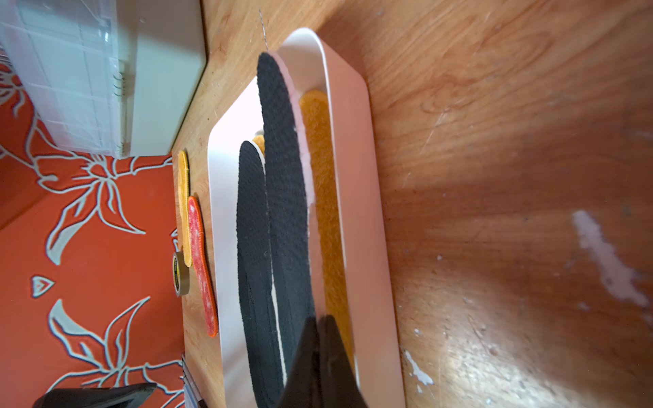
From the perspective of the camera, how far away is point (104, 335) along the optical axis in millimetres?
547

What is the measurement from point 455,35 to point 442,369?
5.64 inches

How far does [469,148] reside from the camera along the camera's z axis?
9.8 centimetres

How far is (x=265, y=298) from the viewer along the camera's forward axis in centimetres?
20.5

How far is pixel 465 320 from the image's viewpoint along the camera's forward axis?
0.101 meters

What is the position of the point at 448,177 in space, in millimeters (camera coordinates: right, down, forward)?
(59, -9, 105)

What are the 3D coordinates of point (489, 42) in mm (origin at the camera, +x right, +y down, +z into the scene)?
(68, -58, 91)

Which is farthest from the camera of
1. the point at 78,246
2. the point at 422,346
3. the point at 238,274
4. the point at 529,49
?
the point at 78,246

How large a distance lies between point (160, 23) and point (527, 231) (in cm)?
44.6

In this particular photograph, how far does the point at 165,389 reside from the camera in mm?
608

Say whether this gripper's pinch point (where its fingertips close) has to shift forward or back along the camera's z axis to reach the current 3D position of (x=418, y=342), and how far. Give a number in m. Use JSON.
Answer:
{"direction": "forward", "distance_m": 0.023}

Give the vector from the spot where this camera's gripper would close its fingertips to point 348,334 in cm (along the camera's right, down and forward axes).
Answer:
(1.4, 1.2, 1.8)

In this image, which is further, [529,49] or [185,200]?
[185,200]

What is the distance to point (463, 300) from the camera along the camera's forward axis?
10.1 cm

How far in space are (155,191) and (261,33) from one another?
0.601 metres

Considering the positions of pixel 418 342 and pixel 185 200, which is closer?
pixel 418 342

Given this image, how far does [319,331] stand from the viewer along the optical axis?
0.083m

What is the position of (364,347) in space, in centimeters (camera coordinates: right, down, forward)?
(2.0, 6.2, 10.3)

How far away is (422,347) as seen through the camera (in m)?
0.116

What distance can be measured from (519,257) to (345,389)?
0.257 ft

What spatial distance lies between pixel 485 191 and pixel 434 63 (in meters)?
0.060

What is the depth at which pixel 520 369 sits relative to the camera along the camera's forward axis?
3.44 inches

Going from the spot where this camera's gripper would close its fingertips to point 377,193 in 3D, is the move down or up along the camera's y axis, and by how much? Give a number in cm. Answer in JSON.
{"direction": "up", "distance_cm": 5.3}

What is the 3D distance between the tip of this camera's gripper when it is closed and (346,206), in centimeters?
5.0

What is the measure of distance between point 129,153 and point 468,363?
714 millimetres

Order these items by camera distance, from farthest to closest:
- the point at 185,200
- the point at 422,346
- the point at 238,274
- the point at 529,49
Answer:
the point at 185,200, the point at 238,274, the point at 422,346, the point at 529,49

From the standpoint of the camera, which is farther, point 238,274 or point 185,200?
point 185,200
